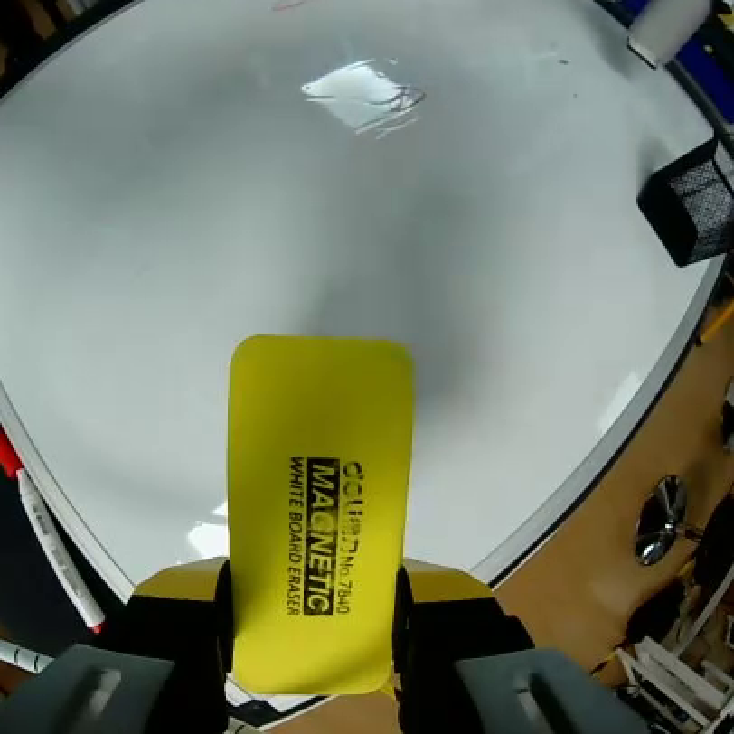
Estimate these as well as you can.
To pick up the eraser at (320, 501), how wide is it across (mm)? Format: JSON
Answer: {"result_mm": 45}
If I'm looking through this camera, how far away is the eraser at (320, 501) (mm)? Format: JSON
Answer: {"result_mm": 91}
